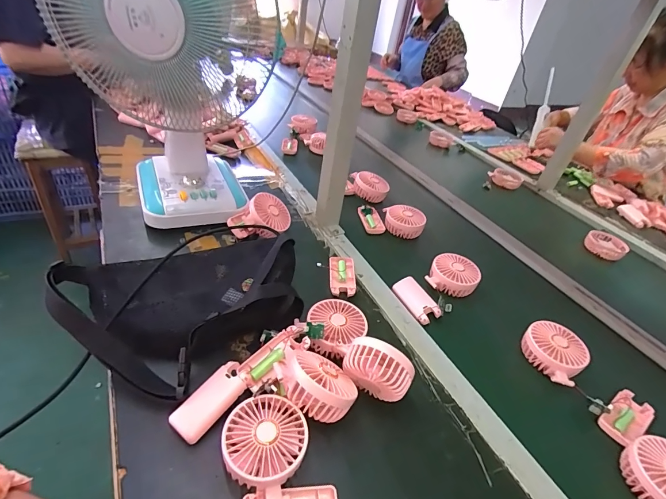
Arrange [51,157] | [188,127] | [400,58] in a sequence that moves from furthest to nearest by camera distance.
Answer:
[400,58], [51,157], [188,127]

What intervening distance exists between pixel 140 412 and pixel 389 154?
954mm

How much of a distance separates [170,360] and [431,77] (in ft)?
5.433

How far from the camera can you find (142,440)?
38.2 cm

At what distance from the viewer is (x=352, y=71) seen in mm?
540

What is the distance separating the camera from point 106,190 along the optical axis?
74.2cm

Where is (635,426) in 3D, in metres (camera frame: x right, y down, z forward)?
(0.410, 0.239, 0.475)

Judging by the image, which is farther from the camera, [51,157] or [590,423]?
[51,157]

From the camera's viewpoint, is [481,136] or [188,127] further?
[481,136]

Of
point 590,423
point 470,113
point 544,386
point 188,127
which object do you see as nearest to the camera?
point 590,423

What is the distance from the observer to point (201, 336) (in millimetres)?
441

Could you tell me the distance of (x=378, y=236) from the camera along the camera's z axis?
2.501 ft

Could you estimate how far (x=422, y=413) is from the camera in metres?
0.459

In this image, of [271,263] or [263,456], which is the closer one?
[263,456]

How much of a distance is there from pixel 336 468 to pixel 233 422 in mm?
125

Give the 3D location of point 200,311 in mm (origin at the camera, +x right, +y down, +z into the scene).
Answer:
(-181, 85, 480)

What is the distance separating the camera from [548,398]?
52.7cm

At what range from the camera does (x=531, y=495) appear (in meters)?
0.398

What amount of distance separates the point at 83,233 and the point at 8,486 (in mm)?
1747

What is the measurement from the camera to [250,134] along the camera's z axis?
1085 millimetres

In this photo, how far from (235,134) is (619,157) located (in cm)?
110.8

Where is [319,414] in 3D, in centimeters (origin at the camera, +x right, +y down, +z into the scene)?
(-1.5, 18.4, 39.0)

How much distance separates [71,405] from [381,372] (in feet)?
3.826
